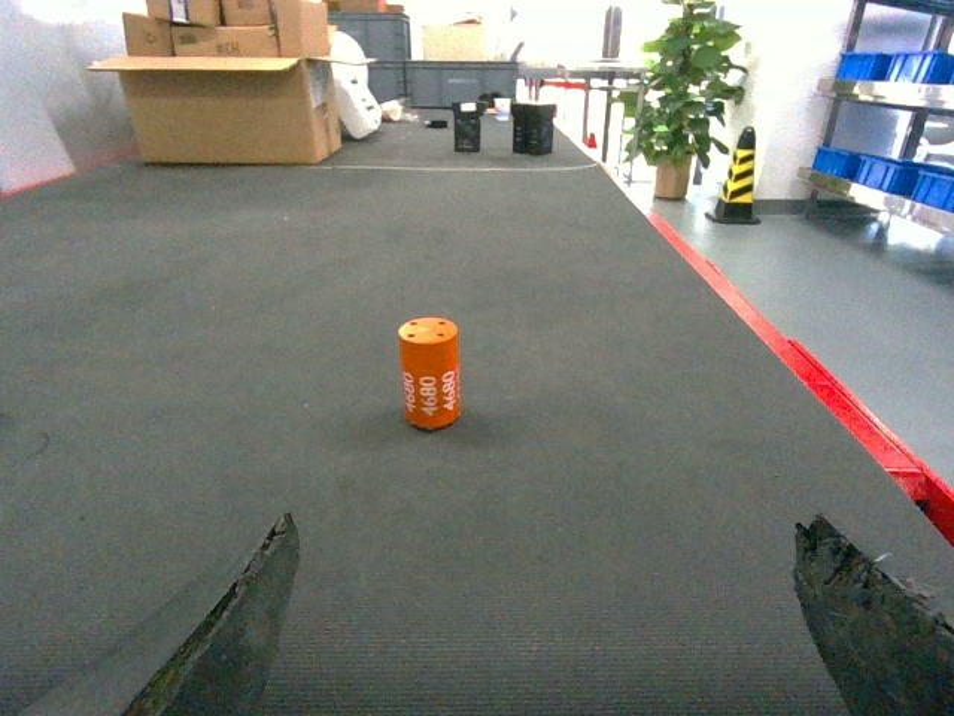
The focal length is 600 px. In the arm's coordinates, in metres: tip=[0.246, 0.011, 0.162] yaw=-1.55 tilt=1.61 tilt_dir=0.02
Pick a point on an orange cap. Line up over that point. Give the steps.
Orange cap: pixel (428, 339)
Going straight down, the gripper lands: below the picture
Offset right in the picture ≈ -0.054 m
Offset up in the picture ≈ 0.315 m
Picture right, in the arm's axes = (cos(yaw), sin(yaw)) = (cos(-1.55), sin(-1.55)) = (0.021, -1.000)
Picture up, in the arm's axes = (-sin(yaw), cos(yaw)) = (1.000, 0.021)
Move = offset right * picture right + offset up * picture up = -0.054 * (0.021, -1.000) + 0.315 * (1.000, 0.021) = (0.314, 0.061) m
Target = tip + move = (0.246, 0.011) + (0.314, 0.061) = (0.560, 0.072) m
Distance to move = sqrt(0.314^2 + 0.061^2) = 0.320 m
Lined up before the move (within 0.02 m)? 0.320 >= 0.02, so no
